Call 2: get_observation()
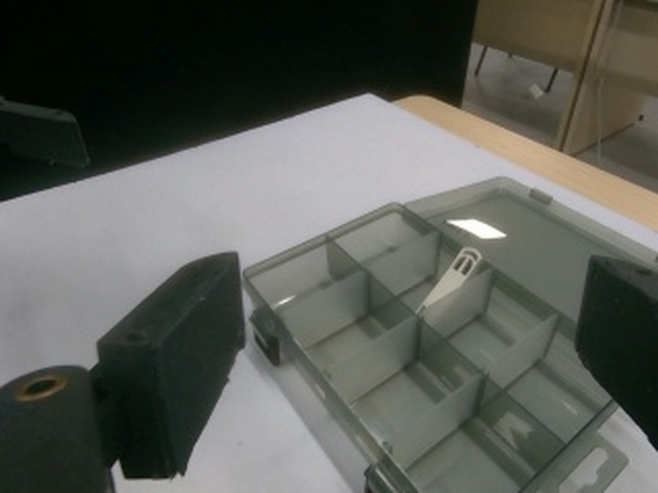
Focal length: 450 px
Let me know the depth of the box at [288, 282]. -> 315 mm
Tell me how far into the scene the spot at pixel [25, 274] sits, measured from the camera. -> 368 mm
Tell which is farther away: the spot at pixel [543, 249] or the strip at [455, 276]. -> The spot at pixel [543, 249]
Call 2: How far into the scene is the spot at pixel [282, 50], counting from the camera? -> 858 mm
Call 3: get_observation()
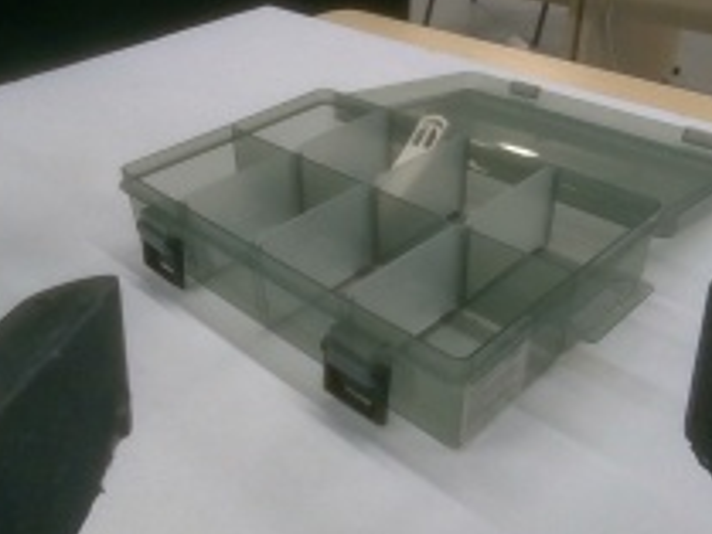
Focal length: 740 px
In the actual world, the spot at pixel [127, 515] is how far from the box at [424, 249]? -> 133 mm
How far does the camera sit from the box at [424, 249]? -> 269 mm
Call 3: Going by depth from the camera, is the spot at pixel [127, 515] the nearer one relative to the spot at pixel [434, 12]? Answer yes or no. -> Yes
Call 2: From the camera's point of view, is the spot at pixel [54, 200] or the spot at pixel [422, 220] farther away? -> The spot at pixel [54, 200]
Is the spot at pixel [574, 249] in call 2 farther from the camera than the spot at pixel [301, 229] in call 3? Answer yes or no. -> Yes
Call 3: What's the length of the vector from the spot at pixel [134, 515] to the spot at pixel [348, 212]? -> 143 mm
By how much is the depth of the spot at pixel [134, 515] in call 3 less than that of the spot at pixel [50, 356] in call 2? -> 77 mm
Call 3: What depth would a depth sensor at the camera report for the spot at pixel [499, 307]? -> 288 mm
